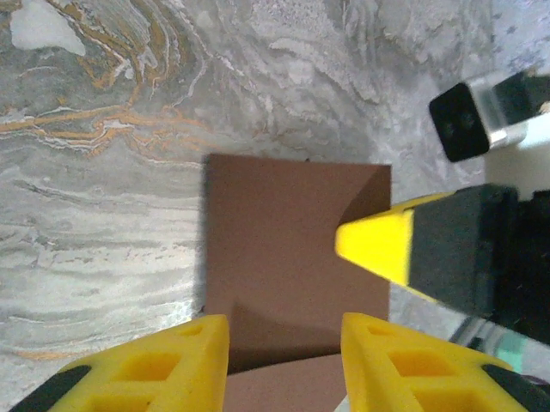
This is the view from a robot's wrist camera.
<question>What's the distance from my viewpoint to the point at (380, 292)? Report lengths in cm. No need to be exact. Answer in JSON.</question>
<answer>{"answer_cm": 18}</answer>
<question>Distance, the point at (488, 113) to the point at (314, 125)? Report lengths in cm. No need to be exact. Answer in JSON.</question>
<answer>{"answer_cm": 10}</answer>
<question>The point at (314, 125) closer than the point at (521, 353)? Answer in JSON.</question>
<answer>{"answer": true}</answer>
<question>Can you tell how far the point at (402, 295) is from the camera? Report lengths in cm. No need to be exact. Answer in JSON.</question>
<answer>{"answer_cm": 31}</answer>
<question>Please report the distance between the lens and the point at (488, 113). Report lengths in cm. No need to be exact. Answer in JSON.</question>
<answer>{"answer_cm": 17}</answer>
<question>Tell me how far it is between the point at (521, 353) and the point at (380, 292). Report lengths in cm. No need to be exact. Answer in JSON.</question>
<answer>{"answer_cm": 50}</answer>
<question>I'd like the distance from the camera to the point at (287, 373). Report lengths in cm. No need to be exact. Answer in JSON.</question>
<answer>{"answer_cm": 16}</answer>
